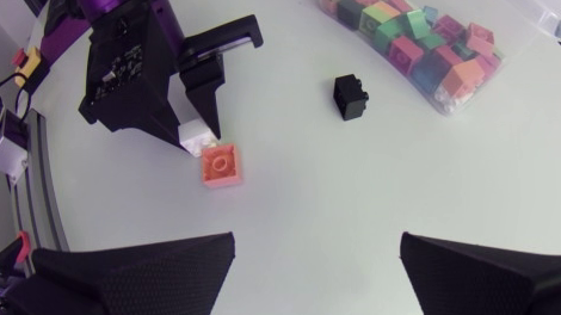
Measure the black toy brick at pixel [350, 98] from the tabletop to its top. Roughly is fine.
3 cm
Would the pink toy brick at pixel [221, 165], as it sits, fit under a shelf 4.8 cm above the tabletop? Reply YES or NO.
YES
